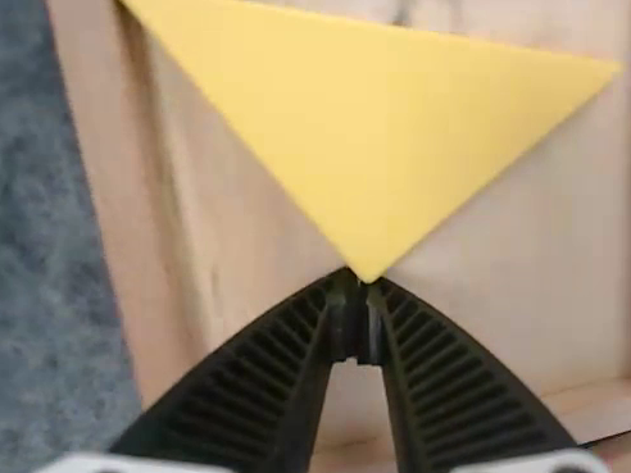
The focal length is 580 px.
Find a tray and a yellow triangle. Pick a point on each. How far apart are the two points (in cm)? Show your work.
Tray: pixel (86, 157), depth ≈ 10.5 cm
Yellow triangle: pixel (363, 132), depth ≈ 11.4 cm
Offset in the image plane ≈ 5.0 cm
Depth offset = 11.4 − 10.5 = 0.9 cm
Total distance = √(offset in the image plane² + depth offset²) = √(5.0² + 0.9²) = 5.1 cm
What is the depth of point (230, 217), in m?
0.117
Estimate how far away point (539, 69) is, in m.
0.119
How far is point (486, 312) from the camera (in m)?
0.139
